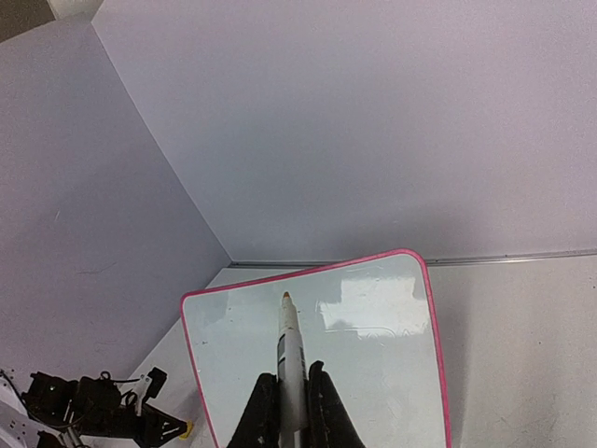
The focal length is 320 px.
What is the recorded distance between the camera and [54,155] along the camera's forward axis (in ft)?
2.17

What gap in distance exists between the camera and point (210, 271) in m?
1.03

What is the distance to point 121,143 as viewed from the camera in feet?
2.67

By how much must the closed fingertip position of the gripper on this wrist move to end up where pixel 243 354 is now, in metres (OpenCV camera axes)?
(-0.065, 0.119, 0.302)

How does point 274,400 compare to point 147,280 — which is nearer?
point 274,400

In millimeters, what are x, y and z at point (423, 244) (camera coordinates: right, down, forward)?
(277, 41, 639)

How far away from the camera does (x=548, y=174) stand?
41.3 cm

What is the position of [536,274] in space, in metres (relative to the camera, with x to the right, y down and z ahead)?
(0.432, 0.089, 0.449)

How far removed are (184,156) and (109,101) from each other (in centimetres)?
28.6

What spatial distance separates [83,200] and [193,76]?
42.9 centimetres

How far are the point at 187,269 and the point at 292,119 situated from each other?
1.934 ft

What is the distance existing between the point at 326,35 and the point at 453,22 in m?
0.21

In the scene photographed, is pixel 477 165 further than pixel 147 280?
No

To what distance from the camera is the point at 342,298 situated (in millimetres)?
342

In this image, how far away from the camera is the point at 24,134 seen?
1.943 ft

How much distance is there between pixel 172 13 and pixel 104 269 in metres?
0.66

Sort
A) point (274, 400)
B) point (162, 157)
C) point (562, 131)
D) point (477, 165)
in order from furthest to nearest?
1. point (162, 157)
2. point (477, 165)
3. point (562, 131)
4. point (274, 400)

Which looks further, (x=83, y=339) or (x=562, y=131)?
(x=83, y=339)

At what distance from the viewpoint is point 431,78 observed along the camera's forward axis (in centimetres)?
43.5

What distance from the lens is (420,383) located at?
298 mm

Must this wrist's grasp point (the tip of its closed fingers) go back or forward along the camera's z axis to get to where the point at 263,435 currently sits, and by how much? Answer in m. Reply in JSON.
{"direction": "back", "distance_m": 0.034}

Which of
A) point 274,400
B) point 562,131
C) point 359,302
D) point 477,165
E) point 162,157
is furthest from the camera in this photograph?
point 162,157

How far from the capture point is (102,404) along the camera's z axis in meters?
0.36

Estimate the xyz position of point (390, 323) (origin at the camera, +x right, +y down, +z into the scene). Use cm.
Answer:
(10.4, 10.4, 31.8)

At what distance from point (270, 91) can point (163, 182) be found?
0.49 metres

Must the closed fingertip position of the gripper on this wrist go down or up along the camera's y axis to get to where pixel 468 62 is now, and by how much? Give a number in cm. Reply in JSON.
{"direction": "up", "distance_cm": 29.3}

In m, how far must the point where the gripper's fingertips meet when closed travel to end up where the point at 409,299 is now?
0.25
